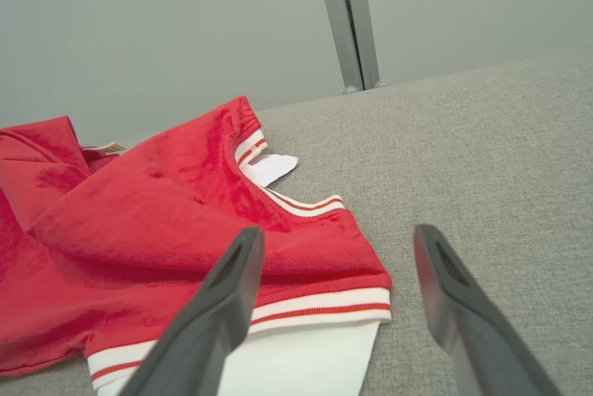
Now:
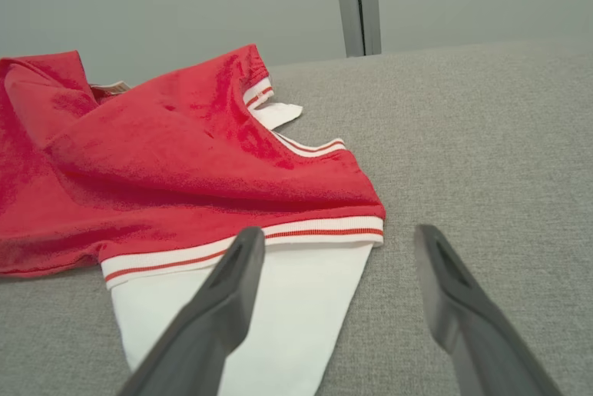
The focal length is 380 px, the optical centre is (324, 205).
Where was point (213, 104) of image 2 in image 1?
[204, 165]
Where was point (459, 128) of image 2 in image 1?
[465, 171]
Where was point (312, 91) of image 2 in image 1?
[307, 137]
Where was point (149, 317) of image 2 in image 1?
out of view
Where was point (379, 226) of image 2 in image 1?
[385, 299]
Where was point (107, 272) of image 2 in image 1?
[93, 370]
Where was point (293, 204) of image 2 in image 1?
[289, 277]
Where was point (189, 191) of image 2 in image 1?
[179, 267]
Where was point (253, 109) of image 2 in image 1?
[246, 165]
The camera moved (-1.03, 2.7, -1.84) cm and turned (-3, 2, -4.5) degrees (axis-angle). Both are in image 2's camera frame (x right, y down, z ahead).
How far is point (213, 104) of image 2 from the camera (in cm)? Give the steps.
In image 1: (204, 165)
Lens distortion: small
Corrected for the turn = (204, 165) rotated by (3, -2, 4.5) degrees = (193, 134)
Shift in y = 134 − 104 = 30 px
Pixels from centre = 134 − 205 = -71 px
Depth = (focal length × move down − pixels from centre × move ahead) ÷ shift = (380 × 2.7 − (-71) × (-1.84)) ÷ 30 = (1026 − 130.64) ÷ 30 = 895.36 ÷ 30 = 29.8 cm
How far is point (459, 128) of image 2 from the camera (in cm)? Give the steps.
In image 1: (465, 171)
Lens distortion: small
Corrected for the turn = (465, 171) rotated by (3, -2, 4.5) degrees = (454, 162)
Shift in y = 162 − 128 = 34 px
Pixels from centre = 162 − 205 = -43 px
Depth = (focal length × move down − pixels from centre × move ahead) ÷ shift = (380 × 2.7 − (-43) × (-1.84)) ÷ 34 = (1026 − 79.12) ÷ 34 = 946.88 ÷ 34 = 27.8 cm
